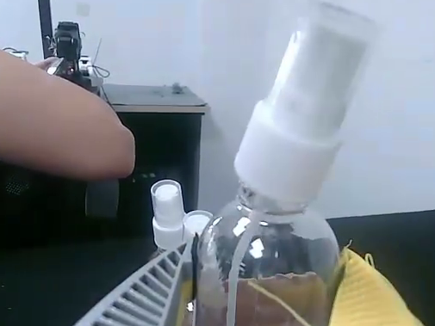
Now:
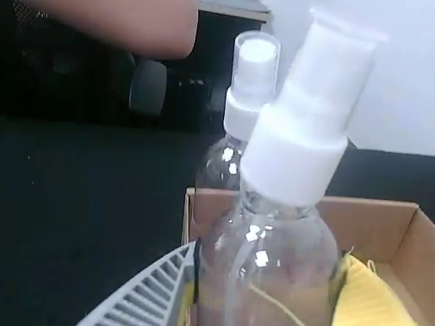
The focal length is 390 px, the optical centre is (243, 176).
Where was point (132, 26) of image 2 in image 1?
[77, 156]
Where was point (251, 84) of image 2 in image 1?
[160, 209]
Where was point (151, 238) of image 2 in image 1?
out of view
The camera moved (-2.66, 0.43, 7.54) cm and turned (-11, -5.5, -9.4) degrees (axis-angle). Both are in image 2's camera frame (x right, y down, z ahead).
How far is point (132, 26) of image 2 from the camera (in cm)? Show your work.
Same point in image 1: (77, 156)
Lens distortion: small
With the camera's turn undone = (77, 156) rotated by (11, 5.5, 9.4) degrees = (126, 57)
Shift in y = 57 - 26 = 31 px
Pixels from centre = 57 - 176 = -119 px
Depth = (focal length * move down - pixels from centre * move ahead) / shift = (390 * 0.43 - (-119) * 7.54) / 31 = (167.7 - (-897.26)) / 31 = 1064.96 / 31 = 34.4 cm
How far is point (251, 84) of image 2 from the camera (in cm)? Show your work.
Same point in image 1: (160, 209)
Lens distortion: small
With the camera's turn undone = (160, 209) rotated by (11, 5.5, 9.4) degrees = (200, 123)
Shift in x = 200 - 251 = -51 px
Pixels from centre = 200 - 243 = -43 px
Depth = (focal length * move right - pixels from centre * move ahead) / shift = (390 * (-2.66) - (-43) * 7.54) / (-51) = (-1037.4 - (-324.22)) / (-51) = -713.18 / (-51) = 14.0 cm
